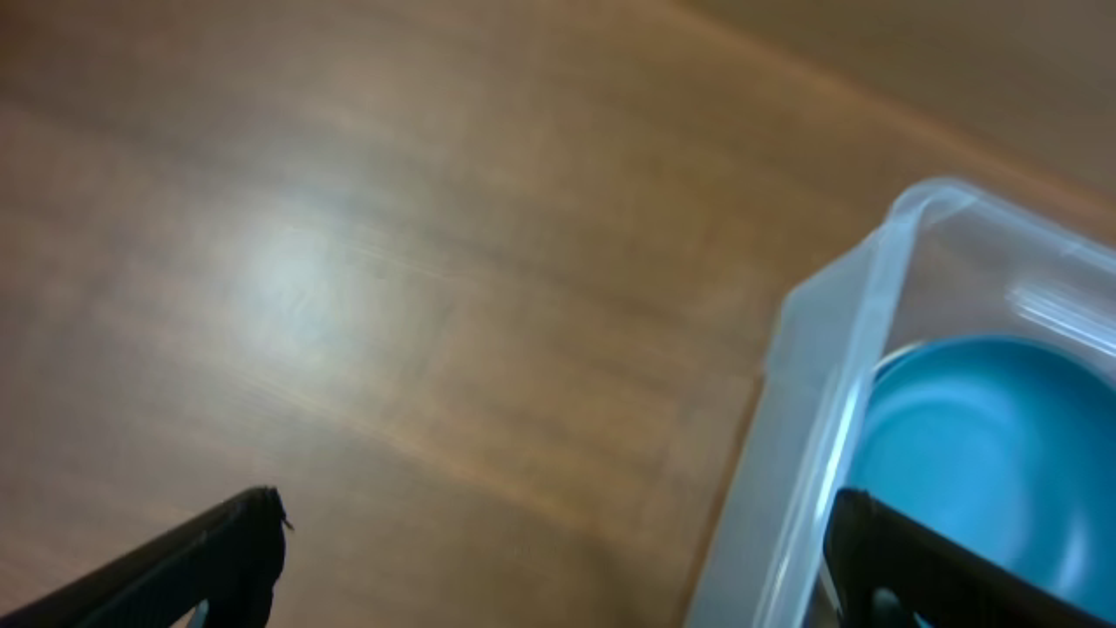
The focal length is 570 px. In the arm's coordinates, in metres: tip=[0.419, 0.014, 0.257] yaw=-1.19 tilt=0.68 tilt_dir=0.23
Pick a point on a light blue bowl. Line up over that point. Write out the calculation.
Light blue bowl: at (986, 447)
Going straight down, the gripper lands at: (507, 458)
Error right in the picture: about 0.305 m
Error up in the picture: about 0.008 m
Picture right, in the arm's axes = (cos(yaw), sin(yaw)) = (cos(-1.19), sin(-1.19)) = (0.372, -0.928)
Picture up, in the arm's axes = (-sin(yaw), cos(yaw)) = (0.928, 0.372)
Move = error right * picture right + error up * picture up = 0.305 * (0.372, -0.928) + 0.008 * (0.928, 0.372) = (0.121, -0.280) m
Target = tip + move = (0.419, 0.014) + (0.121, -0.280) = (0.540, -0.266) m
Distance to move = sqrt(0.121^2 + (-0.280)^2) = 0.305 m
Lined up before moving (within 0.02 m)? 0.305 >= 0.02, so no
